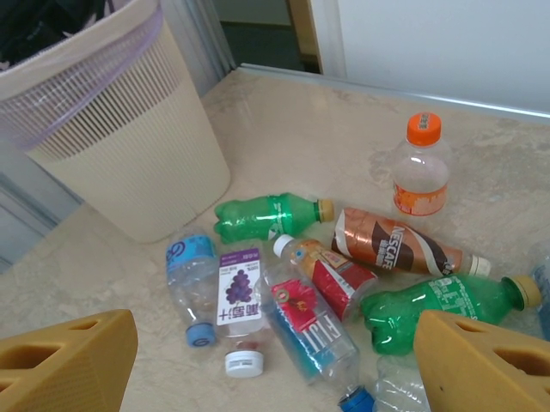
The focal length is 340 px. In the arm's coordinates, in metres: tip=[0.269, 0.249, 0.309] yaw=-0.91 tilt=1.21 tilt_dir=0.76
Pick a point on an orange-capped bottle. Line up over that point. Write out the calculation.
Orange-capped bottle: pixel (421, 165)
Going straight down, the gripper lands: below the image
Gap right in the image ≈ 0.107 m
Gap up in the image ≈ 0.219 m
Image right, in the arm's axes = (cos(yaw), sin(yaw)) = (cos(-0.91), sin(-0.91)) = (0.614, -0.790)
Image up, in the arm's axes = (-sin(yaw), cos(yaw)) = (0.790, 0.614)
Move = gap right × image right + gap up × image up = 0.107 × (0.614, -0.790) + 0.219 × (0.790, 0.614) = (0.239, 0.050) m
New position = tip + move = (0.269, 0.249) + (0.239, 0.050) = (0.508, 0.299) m
Length of the move = √(0.239² + 0.050²) = 0.244 m
Already lined up (within 0.02 m)? 0.244 ≥ 0.02, so no
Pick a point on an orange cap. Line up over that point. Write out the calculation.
Orange cap: pixel (424, 124)
Going straight down, the gripper lands: below the image
Gap right in the image ≈ 0.111 m
Gap up in the image ≈ 0.229 m
Image right, in the arm's axes = (cos(yaw), sin(yaw)) = (cos(-0.91), sin(-0.91)) = (0.614, -0.790)
Image up, in the arm's axes = (-sin(yaw), cos(yaw)) = (0.790, 0.614)
Move = gap right × image right + gap up × image up = 0.111 × (0.614, -0.790) + 0.229 × (0.790, 0.614) = (0.249, 0.053) m
New position = tip + move = (0.269, 0.249) + (0.249, 0.053) = (0.518, 0.302) m
Length of the move = √(0.249² + 0.053²) = 0.255 m
Already lined up (within 0.02 m)? 0.255 ≥ 0.02, so no
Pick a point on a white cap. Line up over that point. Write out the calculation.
White cap: pixel (243, 364)
Going straight down, the gripper lands: below the image
Gap right in the image ≈ -0.103 m
Gap up in the image ≈ 0.070 m
Image right, in the arm's axes = (cos(yaw), sin(yaw)) = (cos(-0.91), sin(-0.91)) = (0.614, -0.790)
Image up, in the arm's axes = (-sin(yaw), cos(yaw)) = (0.790, 0.614)
Move = gap right × image right + gap up × image up = -0.103 × (0.614, -0.790) + 0.070 × (0.790, 0.614) = (-0.008, 0.124) m
New position = tip + move = (0.269, 0.249) + (-0.008, 0.124) = (0.261, 0.373) m
Length of the move = √((-0.008)² + 0.124²) = 0.124 m
Already lined up (within 0.02 m)? 0.124 ≥ 0.02, so no
